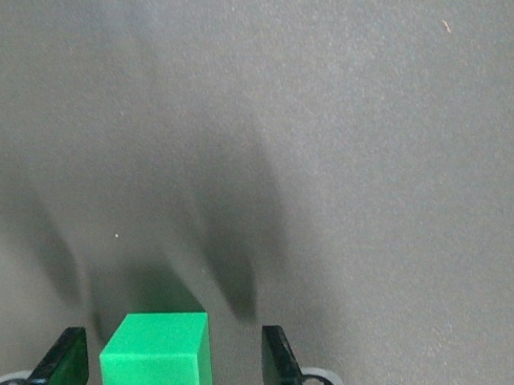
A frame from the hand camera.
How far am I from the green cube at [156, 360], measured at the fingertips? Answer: 38 mm
